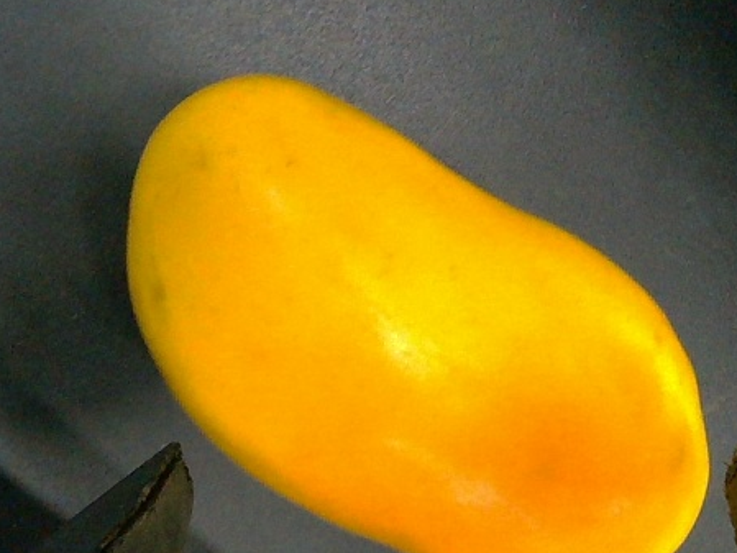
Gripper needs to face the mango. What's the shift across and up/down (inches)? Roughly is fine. 0 inches to the left / 1 inch up
